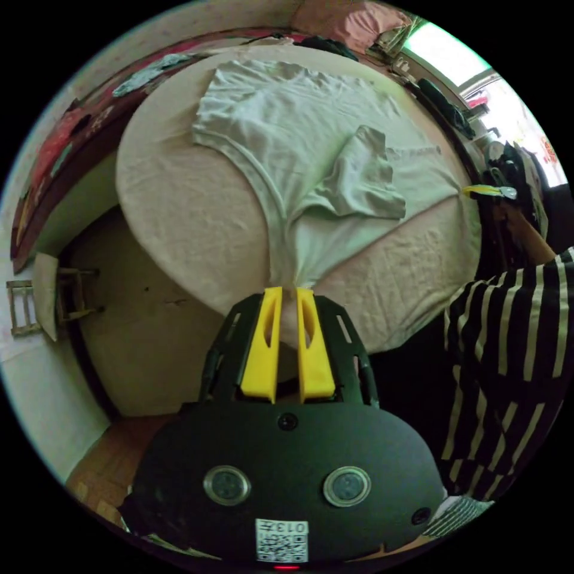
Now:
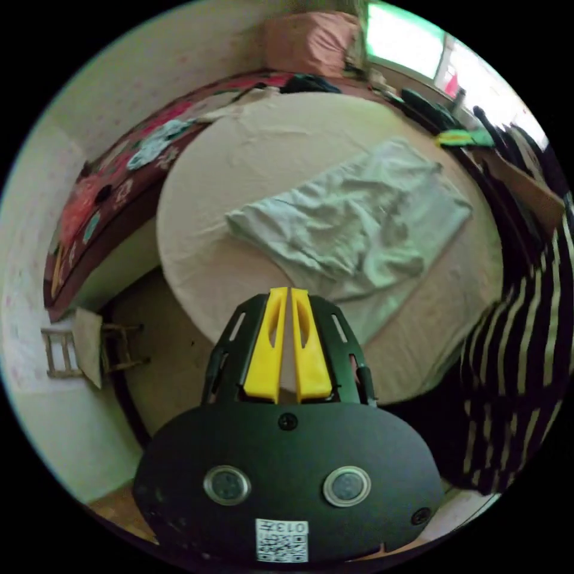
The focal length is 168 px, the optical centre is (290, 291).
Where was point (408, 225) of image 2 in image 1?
[393, 172]
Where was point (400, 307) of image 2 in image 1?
[372, 243]
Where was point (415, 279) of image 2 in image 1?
[393, 222]
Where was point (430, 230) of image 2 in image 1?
[415, 185]
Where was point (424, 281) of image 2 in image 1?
[402, 228]
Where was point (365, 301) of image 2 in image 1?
[335, 224]
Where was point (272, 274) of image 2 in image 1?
[233, 181]
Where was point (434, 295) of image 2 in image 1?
[410, 246]
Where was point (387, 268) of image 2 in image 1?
[365, 198]
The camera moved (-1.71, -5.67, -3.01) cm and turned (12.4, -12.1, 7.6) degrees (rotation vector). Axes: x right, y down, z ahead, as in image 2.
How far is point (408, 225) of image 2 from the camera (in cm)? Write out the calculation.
Match in image 1: (393, 172)
Lens distortion: too large to triangulate
Estimated depth ≈ 22.6 cm
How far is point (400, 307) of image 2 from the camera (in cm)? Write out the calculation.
Match in image 1: (372, 243)
Lens distortion: too large to triangulate
Estimated depth ≈ 20.7 cm
